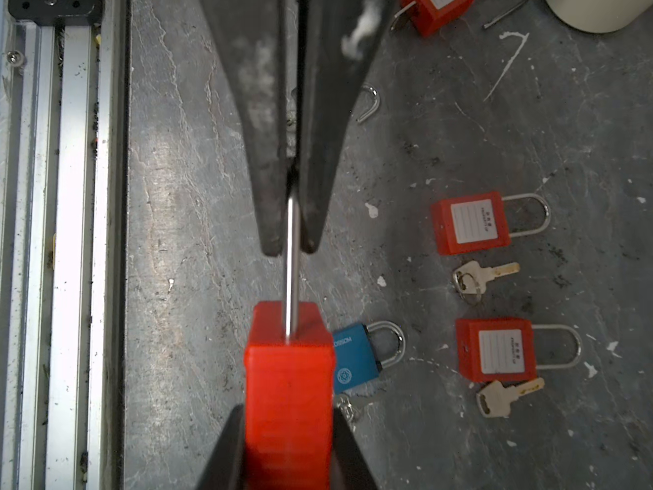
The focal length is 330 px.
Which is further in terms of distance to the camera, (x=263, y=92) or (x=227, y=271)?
(x=227, y=271)

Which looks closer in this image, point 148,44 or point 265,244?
point 265,244

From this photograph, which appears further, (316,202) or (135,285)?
(135,285)

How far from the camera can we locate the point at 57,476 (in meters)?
0.06

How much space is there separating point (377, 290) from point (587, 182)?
190 millimetres

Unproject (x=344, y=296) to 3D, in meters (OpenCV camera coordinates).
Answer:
(0.012, 0.036, 0.261)

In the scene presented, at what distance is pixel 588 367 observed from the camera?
0.28m

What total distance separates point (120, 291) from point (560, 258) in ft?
1.13

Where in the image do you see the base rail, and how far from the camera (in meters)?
(64,244), 0.234 meters

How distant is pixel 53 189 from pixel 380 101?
0.885 ft

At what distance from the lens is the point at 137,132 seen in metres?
0.25

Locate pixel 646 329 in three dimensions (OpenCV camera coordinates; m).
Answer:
(0.242, 0.059, 0.292)

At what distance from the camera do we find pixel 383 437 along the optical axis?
0.849ft

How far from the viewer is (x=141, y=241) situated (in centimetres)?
24.3

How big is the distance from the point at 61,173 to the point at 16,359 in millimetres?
134

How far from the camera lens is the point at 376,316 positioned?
0.26 metres

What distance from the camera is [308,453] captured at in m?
0.08

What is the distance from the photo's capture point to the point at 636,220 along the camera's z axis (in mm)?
297
